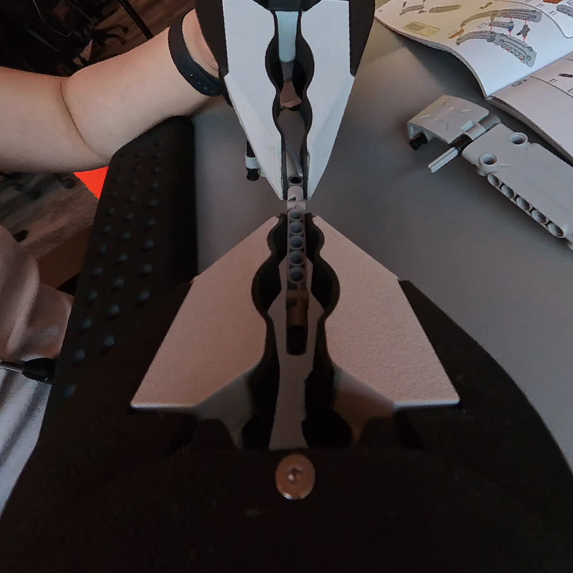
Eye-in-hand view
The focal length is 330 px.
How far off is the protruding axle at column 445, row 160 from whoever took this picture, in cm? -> 15
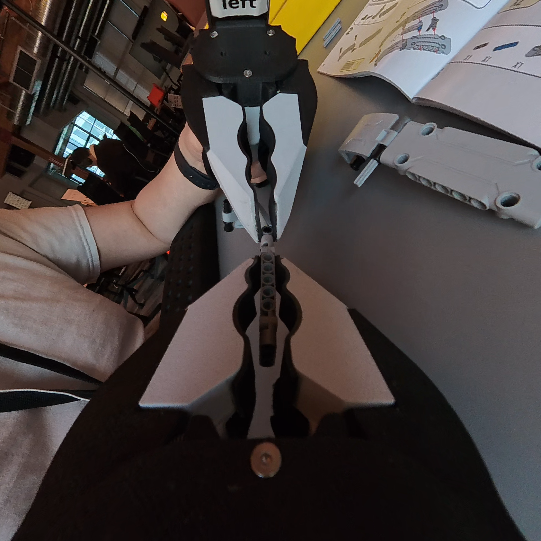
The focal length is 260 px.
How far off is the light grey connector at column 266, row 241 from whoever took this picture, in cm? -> 15
